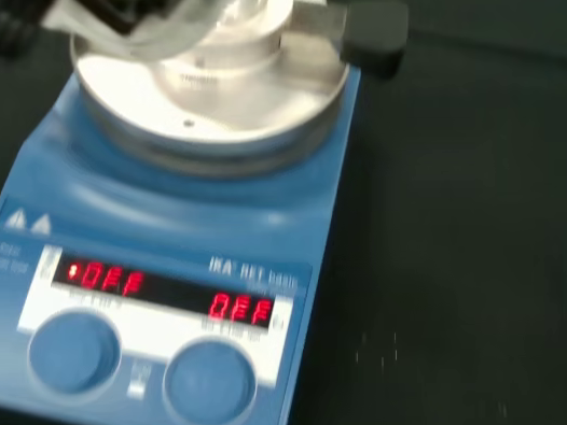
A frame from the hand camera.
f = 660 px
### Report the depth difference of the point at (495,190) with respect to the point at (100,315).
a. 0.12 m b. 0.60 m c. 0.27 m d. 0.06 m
a. 0.12 m

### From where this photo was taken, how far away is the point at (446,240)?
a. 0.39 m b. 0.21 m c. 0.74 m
a. 0.39 m

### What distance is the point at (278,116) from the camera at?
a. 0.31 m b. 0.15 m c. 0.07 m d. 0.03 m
a. 0.31 m

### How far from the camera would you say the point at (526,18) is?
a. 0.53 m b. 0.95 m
a. 0.53 m

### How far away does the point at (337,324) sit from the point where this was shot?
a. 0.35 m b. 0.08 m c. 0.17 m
a. 0.35 m

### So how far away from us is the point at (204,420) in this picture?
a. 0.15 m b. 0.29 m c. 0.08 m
b. 0.29 m

